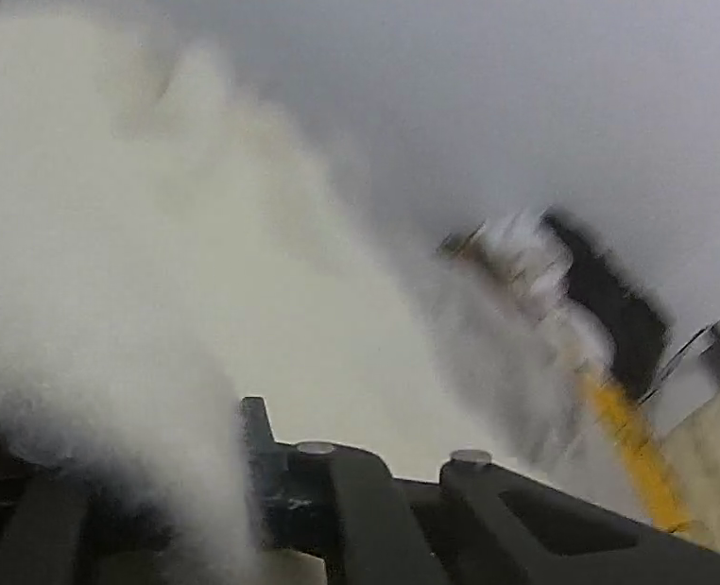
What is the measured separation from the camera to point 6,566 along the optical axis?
0.067 meters

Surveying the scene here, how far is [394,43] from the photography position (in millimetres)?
1313

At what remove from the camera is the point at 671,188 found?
1.503 metres

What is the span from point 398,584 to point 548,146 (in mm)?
1460

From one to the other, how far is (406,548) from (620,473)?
86.8 cm

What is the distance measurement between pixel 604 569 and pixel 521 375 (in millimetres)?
826

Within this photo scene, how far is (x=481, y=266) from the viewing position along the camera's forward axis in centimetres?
144.3

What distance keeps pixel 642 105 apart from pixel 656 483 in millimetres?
771

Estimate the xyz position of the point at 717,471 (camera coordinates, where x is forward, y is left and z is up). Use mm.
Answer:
(1103, -636, -309)

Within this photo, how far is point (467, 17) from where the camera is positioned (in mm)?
1295

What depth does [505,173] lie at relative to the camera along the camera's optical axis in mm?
1464

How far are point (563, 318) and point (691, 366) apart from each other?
0.385m

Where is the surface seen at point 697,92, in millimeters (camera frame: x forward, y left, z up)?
(1382, -753, 411)

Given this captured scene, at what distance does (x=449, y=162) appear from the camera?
56.93 inches

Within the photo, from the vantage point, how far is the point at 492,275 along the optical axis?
1.425 metres

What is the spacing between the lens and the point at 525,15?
1295 millimetres

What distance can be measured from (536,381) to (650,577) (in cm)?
85.2

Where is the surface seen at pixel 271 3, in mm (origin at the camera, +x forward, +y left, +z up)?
(1261, 152, 544)
